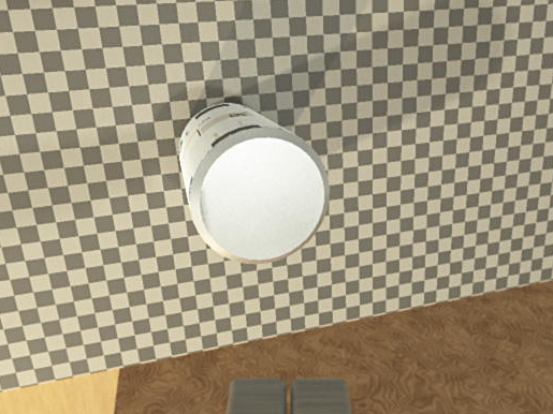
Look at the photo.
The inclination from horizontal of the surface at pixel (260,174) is 0°.
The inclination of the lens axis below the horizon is 67°.
